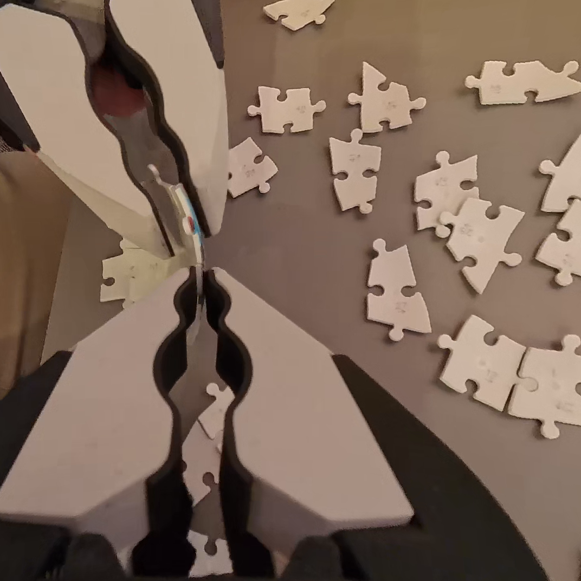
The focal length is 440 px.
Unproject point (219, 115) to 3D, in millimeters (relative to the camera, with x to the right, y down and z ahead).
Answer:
(-26, -60, 151)

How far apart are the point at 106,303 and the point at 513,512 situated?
19.5 centimetres

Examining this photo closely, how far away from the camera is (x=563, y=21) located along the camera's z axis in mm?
250

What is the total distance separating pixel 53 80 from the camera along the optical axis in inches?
5.10

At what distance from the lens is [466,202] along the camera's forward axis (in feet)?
0.703

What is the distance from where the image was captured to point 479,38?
251 mm

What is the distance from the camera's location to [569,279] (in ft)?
0.667

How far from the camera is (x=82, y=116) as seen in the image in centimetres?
13.3

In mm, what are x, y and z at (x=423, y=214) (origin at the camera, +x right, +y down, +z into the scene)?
(56, -33, 217)

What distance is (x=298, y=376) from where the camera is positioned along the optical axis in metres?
0.090

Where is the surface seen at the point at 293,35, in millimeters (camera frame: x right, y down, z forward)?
(-3, -144, 262)

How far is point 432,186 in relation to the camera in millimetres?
222

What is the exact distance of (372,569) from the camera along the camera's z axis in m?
0.059
